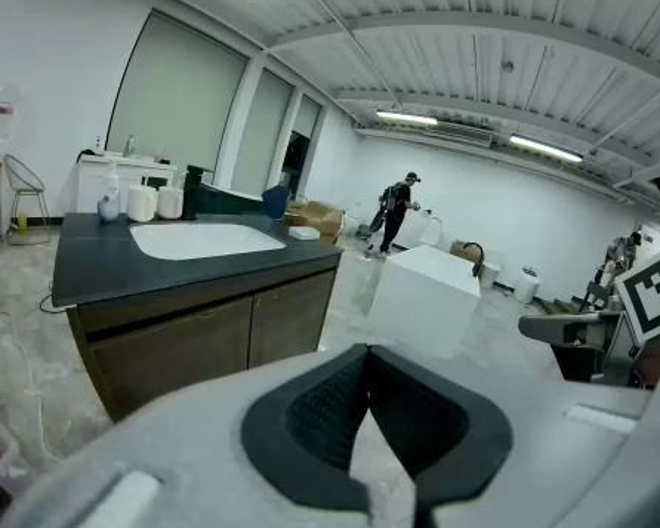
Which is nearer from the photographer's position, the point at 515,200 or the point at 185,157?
the point at 185,157

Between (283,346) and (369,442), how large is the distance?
2.126 feet

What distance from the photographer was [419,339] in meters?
1.62

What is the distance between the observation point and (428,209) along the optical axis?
4.46m

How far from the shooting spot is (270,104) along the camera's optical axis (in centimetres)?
322.5

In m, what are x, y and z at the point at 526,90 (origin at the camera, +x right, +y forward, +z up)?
(2.373, 1.618, 2.136)

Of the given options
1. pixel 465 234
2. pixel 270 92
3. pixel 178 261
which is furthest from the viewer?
pixel 465 234

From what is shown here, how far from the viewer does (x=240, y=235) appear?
2.360 ft

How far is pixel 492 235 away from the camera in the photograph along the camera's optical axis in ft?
12.40

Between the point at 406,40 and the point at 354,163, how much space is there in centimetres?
361.8

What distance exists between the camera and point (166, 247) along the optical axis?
0.48 m

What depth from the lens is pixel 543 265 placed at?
3.24 meters

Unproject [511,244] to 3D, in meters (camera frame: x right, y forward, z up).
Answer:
(3.603, 3.576, 0.314)

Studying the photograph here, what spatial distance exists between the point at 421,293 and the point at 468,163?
391.0cm

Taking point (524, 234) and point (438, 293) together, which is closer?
point (438, 293)

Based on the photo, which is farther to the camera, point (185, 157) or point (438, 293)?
point (185, 157)

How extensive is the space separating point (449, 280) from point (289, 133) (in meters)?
3.65

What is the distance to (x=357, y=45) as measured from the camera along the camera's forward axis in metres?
1.84

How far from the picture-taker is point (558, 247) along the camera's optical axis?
302.3 cm

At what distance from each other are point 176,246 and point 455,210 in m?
4.82

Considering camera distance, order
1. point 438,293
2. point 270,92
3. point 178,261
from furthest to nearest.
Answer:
point 270,92, point 438,293, point 178,261

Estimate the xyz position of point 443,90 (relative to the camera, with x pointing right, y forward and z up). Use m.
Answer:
(1.642, 2.498, 2.621)

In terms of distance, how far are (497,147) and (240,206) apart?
191.06 inches
